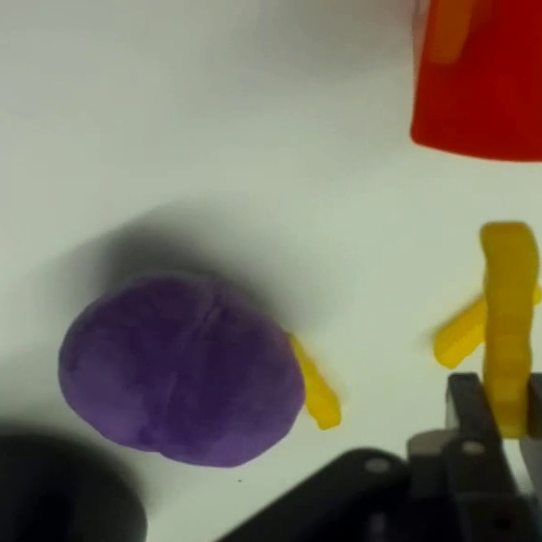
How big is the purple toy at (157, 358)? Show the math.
Real span ~ 8.5 cm
Opposite edges: (67, 333), (302, 400)
Span in pixels = sqrt((302 - 67)**2 + (400 - 333)**2) = 244 px
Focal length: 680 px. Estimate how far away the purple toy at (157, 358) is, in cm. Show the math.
Depth = focal length * real span / span in pixels = 680 * 8.5 / 244 = 23.7 cm
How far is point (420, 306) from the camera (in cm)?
29.1
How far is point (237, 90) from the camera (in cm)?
22.4
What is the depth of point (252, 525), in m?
0.105
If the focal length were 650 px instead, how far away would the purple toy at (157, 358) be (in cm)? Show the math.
Depth = focal length * real span / span in pixels = 650 * 8.5 / 244 = 22.6 cm
